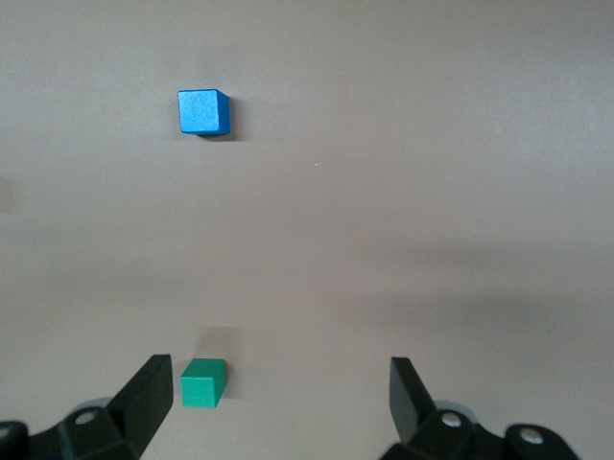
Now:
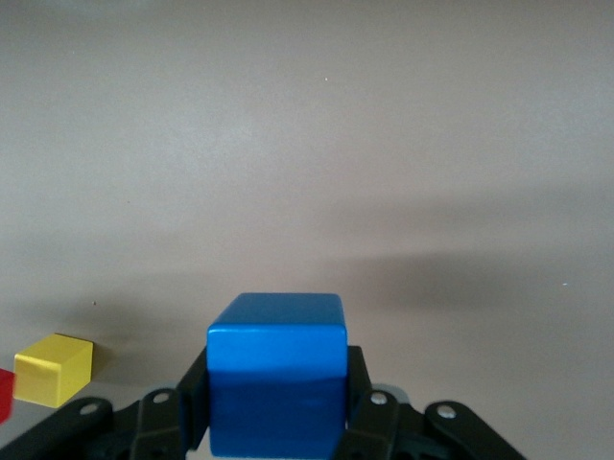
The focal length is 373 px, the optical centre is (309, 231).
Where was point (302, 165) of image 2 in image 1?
[138, 56]
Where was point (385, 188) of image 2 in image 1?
[194, 80]
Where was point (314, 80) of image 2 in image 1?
out of view
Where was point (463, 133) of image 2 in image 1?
[250, 47]
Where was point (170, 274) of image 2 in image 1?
[38, 129]
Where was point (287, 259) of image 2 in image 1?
[124, 126]
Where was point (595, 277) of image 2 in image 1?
[333, 163]
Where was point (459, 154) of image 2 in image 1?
[246, 62]
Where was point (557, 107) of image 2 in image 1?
[313, 37]
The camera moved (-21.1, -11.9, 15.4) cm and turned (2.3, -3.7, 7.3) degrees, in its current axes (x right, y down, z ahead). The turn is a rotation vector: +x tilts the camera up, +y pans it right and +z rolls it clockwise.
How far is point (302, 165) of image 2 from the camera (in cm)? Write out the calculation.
Same point in image 1: (138, 56)
Lens distortion: small
Corrected for the turn = (138, 56) rotated by (-2.3, 3.7, -7.3) degrees = (150, 99)
Parallax in x = 150 − 302 = -152 px
Pixels from centre = 150 − 309 = -159 px
Depth = (focal length × move right − pixels from centre × move ahead) ÷ parallax = (373 × (-21.1) − (-159) × 15.4) ÷ (-152) = (-7870.3 − (-2448.6)) ÷ (-152) = -5421.7 ÷ (-152) = 35.7 cm
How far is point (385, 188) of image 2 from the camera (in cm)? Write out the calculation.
Same point in image 1: (194, 80)
Lens distortion: small
Corrected for the turn = (194, 80) rotated by (-2.3, 3.7, -7.3) degrees = (205, 113)
Parallax in x = 205 − 385 = -180 px
Pixels from centre = 205 − 309 = -104 px
Depth = (focal length × move right − pixels from centre × move ahead) ÷ parallax = (373 × (-21.1) − (-104) × 15.4) ÷ (-180) = (-7870.3 − (-1601.6)) ÷ (-180) = -6268.7 ÷ (-180) = 34.8 cm
